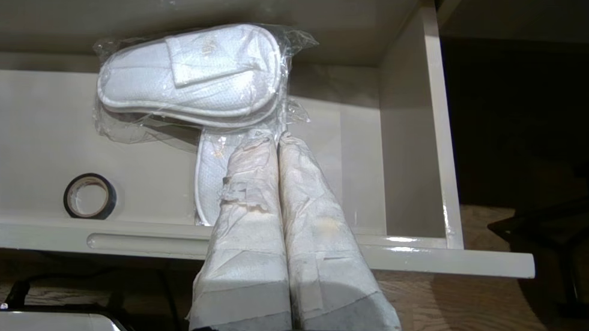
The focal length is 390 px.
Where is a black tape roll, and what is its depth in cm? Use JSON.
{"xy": [86, 179], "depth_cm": 50.4}
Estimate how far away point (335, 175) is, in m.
0.52
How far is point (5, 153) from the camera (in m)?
0.52
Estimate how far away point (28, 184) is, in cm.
51.2
